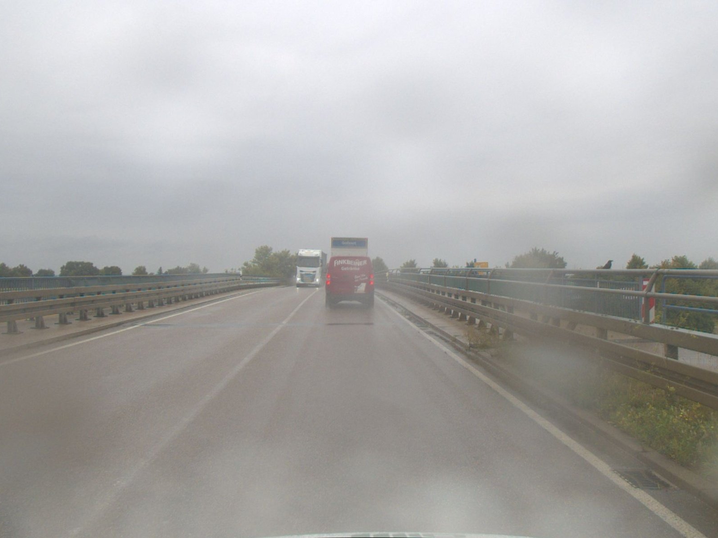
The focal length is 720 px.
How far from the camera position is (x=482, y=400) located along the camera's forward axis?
8426mm

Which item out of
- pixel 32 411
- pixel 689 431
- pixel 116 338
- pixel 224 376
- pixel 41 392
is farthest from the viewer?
pixel 116 338

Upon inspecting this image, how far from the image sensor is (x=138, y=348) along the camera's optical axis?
13.4 m

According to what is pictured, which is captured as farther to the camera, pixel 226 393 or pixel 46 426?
pixel 226 393

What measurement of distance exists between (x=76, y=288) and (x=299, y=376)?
981 cm

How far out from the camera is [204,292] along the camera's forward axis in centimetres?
3451

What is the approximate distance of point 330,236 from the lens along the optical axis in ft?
163

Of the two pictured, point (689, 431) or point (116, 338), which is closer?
point (689, 431)

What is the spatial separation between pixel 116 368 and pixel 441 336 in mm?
7519

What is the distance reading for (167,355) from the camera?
12323mm

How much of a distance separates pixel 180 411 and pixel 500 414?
3.30 m

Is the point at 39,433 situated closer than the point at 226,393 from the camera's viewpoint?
Yes

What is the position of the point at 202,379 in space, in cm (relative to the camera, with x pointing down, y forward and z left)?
(140, 968, 208)

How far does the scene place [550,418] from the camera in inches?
290

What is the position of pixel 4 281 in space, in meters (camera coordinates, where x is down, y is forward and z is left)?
(0.27, 16.11, 7.82)

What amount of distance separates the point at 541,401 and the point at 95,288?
14.1 meters

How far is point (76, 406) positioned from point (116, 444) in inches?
68.5

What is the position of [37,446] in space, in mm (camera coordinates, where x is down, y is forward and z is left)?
(1385, 5972, 2624)

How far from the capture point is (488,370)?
10800 mm

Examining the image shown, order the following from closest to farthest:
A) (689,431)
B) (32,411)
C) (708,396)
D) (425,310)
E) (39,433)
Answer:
(689,431), (708,396), (39,433), (32,411), (425,310)

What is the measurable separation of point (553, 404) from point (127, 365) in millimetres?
6402

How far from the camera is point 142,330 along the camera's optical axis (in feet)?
56.7

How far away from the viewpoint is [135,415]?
7.37 metres
